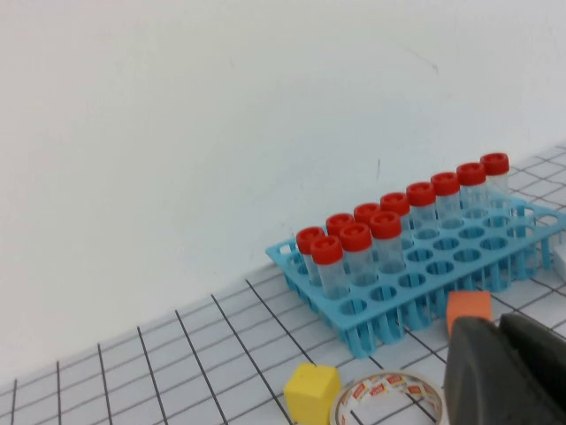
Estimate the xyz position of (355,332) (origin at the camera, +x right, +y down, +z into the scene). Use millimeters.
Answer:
(63, 103, 482)

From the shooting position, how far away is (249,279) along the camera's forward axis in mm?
682

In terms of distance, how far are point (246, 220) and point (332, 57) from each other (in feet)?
0.728

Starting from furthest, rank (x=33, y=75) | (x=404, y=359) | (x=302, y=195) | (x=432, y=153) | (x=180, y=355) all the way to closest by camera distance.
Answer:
(x=432, y=153)
(x=302, y=195)
(x=180, y=355)
(x=33, y=75)
(x=404, y=359)

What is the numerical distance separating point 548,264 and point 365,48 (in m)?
0.326

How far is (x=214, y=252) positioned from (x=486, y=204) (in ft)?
1.048

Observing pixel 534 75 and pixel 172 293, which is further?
pixel 534 75

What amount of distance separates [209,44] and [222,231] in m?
0.216

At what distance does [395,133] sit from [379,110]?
0.042 m

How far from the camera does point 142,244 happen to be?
2.028ft

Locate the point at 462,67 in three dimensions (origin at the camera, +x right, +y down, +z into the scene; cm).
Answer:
(24.1, -20.2, 73.4)

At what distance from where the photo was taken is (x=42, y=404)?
54.4 centimetres

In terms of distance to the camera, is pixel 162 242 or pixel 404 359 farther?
pixel 162 242

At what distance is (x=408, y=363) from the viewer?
1.566ft

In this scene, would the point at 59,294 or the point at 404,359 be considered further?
the point at 59,294

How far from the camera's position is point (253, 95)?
2.037 feet

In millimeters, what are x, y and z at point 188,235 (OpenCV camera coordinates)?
(-114, 22, 638)

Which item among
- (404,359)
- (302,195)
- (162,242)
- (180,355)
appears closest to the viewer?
(404,359)

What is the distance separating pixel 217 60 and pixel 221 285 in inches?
10.67

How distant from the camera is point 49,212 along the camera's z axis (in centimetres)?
56.6

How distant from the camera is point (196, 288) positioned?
662mm

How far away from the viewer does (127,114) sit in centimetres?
57.0

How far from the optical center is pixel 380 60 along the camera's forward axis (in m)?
0.677
